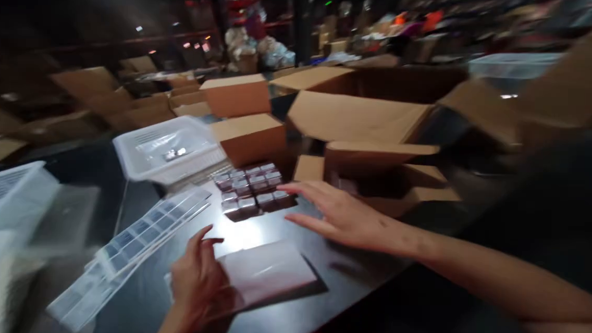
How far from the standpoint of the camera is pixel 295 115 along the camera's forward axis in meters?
0.54

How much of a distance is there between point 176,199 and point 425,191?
1.999 feet

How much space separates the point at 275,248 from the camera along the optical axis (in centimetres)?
29.7

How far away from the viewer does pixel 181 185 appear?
1.663 ft

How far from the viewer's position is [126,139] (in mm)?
576

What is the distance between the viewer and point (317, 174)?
1.282ft

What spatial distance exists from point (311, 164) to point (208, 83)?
16.28 inches

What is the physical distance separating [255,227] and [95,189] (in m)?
0.97

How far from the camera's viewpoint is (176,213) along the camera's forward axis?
0.42 metres

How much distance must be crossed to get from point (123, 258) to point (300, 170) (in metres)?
0.47

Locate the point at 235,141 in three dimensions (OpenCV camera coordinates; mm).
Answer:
(-143, -78, 363)

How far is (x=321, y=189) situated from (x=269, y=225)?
249 millimetres

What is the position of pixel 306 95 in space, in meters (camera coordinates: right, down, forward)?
(0.032, -0.310, 0.526)

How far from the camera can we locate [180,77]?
2926 mm

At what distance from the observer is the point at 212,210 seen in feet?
1.42

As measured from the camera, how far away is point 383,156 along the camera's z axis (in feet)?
1.24

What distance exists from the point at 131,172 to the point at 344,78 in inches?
36.41

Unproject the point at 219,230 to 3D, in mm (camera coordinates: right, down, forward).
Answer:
(-184, 203, 384)
